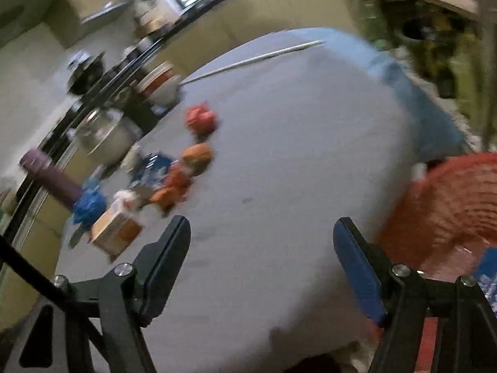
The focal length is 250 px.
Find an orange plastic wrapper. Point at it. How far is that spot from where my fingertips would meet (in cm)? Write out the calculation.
Where the fingertips would meet: at (261, 221), depth ~ 12.9 cm
Orange plastic wrapper: at (199, 119), depth ~ 40.8 cm
Ahead = object depth - fingertip depth = 40.8 - 12.9 = 27.9 cm
Right of the fingertips ~ -10.0 cm
Down from the fingertips ~ -9.1 cm
Distance = sqrt(ahead**2 + right**2 + down**2) = sqrt(27.9**2 + (-10.0)**2 + (-9.1)**2) = 31.0 cm
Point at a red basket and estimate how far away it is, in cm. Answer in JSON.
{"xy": [431, 228], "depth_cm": 23.8}
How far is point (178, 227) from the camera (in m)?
0.102
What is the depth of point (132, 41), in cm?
195.2
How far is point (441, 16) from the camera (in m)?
0.516
